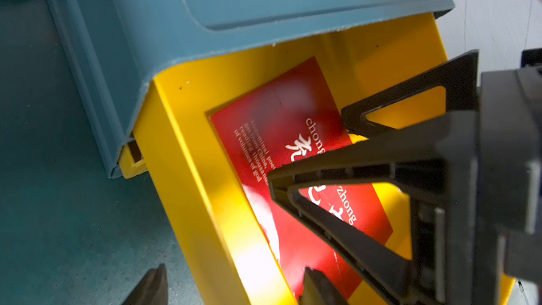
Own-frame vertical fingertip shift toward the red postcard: up
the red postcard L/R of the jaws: right
